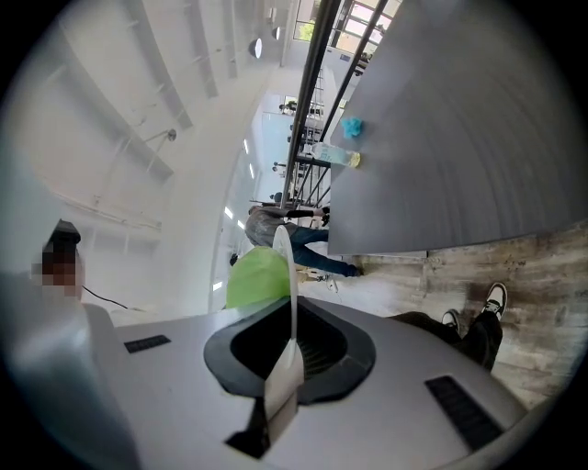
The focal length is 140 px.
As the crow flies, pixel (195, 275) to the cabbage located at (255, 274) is 2.85 meters.
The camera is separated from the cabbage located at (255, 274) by 0.11 meters.
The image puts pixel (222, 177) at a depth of 2.63 meters.
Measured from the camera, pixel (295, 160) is 1.19 meters away.
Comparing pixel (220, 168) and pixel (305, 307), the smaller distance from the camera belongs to pixel (305, 307).
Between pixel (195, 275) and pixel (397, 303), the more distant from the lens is pixel (195, 275).
